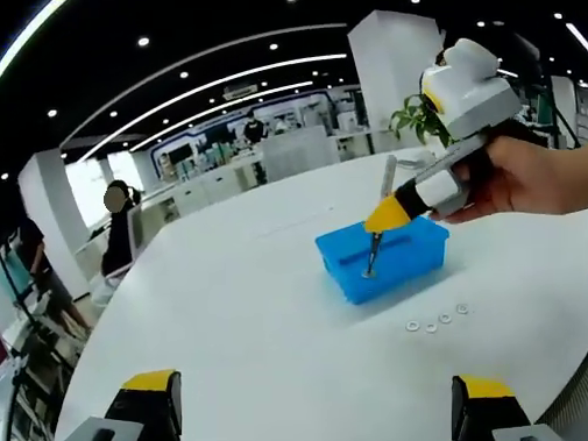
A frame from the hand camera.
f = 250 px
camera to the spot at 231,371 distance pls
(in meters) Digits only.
0.248
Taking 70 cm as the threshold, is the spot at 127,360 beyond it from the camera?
Nope
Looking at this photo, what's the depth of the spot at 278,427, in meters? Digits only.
0.170
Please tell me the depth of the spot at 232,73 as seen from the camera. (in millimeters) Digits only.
4006
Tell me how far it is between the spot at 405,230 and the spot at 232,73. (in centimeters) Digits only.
480.6
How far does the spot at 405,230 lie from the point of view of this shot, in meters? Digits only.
0.399
